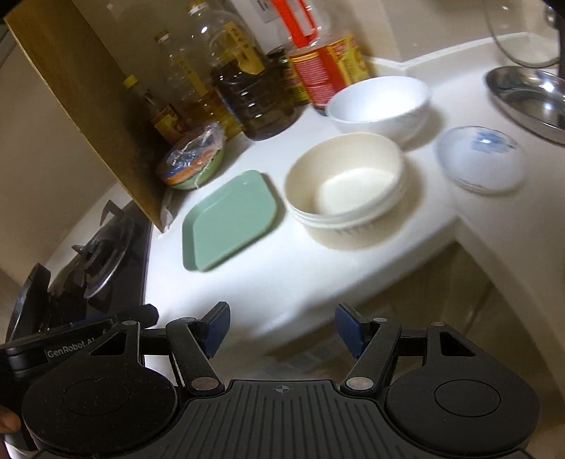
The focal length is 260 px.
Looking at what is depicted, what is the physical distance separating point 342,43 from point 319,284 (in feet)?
1.07

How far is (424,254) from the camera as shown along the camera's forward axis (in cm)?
21.5

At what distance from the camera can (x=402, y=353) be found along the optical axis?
0.08 metres

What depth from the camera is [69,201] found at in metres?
0.66

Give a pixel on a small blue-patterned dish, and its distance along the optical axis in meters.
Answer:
[480,159], 0.212 meters

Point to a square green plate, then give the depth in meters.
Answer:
(230,219), 0.343 meters

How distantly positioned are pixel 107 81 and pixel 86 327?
1.649ft

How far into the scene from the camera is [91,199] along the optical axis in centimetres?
68.7

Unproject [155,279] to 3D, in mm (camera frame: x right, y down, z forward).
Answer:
(-184, 52, 357)

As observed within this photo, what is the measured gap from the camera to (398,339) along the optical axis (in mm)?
79

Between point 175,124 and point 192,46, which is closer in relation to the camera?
point 192,46

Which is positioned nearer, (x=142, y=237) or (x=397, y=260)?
(x=397, y=260)

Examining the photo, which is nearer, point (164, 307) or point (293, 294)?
point (293, 294)

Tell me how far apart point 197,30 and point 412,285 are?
1.592 ft

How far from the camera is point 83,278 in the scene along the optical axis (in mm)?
481

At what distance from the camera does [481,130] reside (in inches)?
8.20

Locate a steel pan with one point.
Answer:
(530, 95)

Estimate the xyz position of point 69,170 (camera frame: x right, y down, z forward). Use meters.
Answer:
(-0.647, -0.226, 0.593)

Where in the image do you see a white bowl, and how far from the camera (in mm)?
[380, 104], 291 mm

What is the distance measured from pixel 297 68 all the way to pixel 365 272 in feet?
1.04

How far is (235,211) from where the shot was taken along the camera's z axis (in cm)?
34.6
